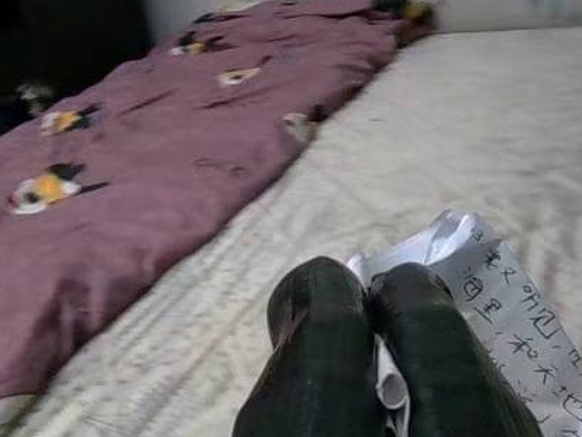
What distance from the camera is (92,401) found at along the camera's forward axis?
437 mm

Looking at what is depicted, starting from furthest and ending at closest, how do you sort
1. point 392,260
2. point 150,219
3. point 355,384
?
point 150,219, point 392,260, point 355,384

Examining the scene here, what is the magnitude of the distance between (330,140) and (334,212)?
0.689 feet

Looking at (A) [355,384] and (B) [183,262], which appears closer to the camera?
(A) [355,384]

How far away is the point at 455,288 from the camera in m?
0.106

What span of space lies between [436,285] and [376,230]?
49.4 centimetres

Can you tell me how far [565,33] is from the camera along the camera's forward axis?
1.082 meters

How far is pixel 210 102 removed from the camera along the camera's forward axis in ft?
3.227

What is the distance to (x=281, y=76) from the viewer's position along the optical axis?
1.013m

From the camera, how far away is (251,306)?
505 mm

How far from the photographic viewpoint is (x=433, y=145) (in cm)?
73.9

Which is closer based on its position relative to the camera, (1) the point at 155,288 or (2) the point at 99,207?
(1) the point at 155,288

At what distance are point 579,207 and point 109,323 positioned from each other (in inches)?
18.07

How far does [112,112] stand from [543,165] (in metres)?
0.745

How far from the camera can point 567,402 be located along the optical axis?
0.103 meters

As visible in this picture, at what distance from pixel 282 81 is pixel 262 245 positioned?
0.475 m

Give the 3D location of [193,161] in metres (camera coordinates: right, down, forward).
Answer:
(-0.128, -0.074, 0.773)

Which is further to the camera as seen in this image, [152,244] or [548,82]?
[548,82]

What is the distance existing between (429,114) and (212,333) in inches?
19.87

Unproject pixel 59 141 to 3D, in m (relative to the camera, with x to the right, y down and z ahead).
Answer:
(-0.377, -0.123, 0.967)

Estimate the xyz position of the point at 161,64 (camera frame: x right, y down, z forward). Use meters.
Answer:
(-0.278, -0.329, 1.278)

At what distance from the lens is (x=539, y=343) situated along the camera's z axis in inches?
4.23

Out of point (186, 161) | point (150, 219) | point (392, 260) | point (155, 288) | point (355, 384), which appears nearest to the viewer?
point (355, 384)
